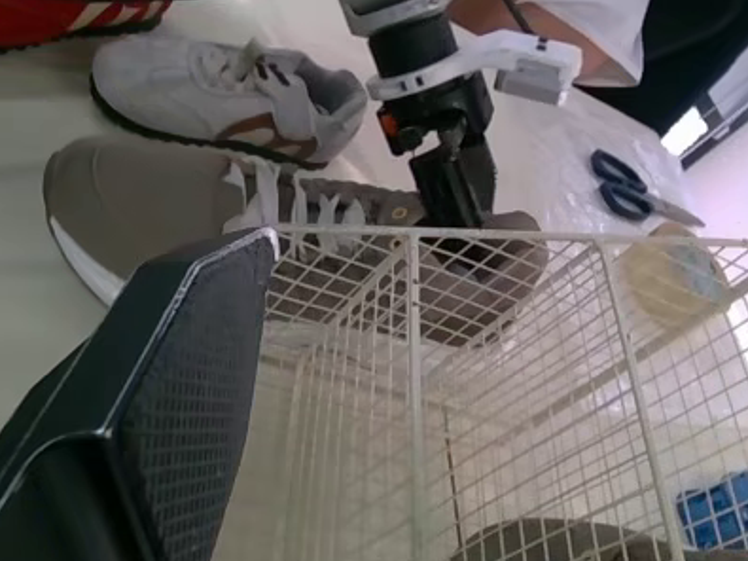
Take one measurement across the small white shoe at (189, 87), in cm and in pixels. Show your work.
Real span ~ 15.2 cm
Edges: (93, 68), (360, 121)
Apparent span = sqrt((360 - 93)**2 + (121 - 68)**2) = 272 px
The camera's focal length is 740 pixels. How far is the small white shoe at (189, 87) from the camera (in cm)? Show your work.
Depth = focal length * real span / apparent span = 740 * 15.2 / 272 = 41.4 cm
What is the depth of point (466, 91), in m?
0.395
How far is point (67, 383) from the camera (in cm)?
6.3
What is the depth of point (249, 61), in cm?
43.7
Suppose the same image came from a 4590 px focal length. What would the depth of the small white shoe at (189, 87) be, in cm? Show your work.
Depth = focal length * real span / apparent span = 4590 * 15.2 / 272 = 256.5 cm
